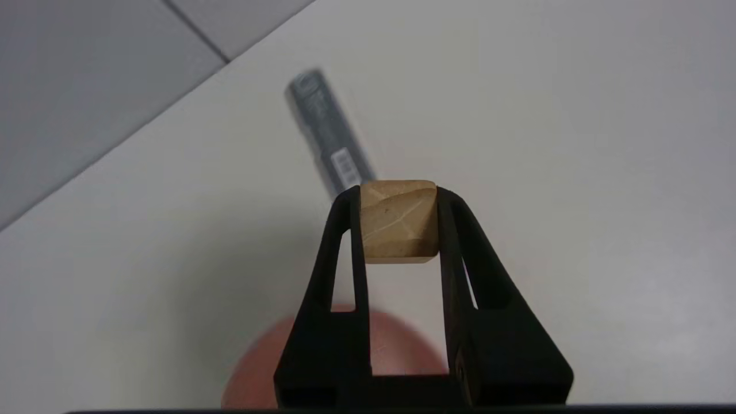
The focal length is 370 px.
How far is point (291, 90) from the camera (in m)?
0.343
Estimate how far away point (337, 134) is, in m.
0.318
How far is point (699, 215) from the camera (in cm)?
24.8
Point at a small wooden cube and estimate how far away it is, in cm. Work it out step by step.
Position in the image: (397, 202)
Endpoints: (398, 181), (400, 263)
Span in pixels = √((400 - 398)² + (263 - 181)²) = 82 px
Real span ≈ 2.3 cm
Distance = focal length × real span / span in pixels = 370 × 2.3 / 82 = 10.4 cm
